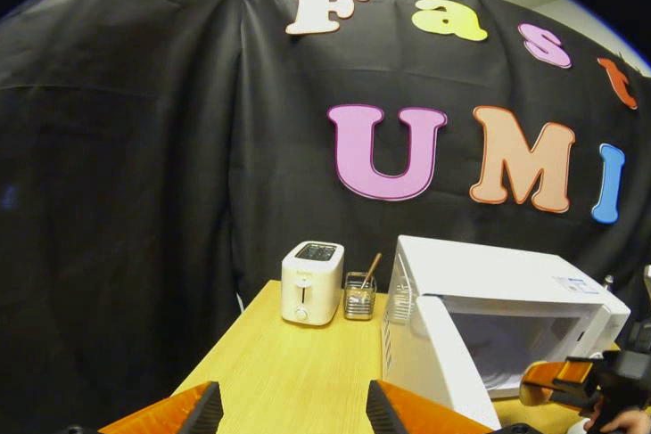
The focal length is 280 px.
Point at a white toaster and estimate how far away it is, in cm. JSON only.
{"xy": [315, 260], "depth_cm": 60.7}
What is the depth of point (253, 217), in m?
0.811
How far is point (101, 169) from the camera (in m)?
0.423
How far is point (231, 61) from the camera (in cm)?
64.7
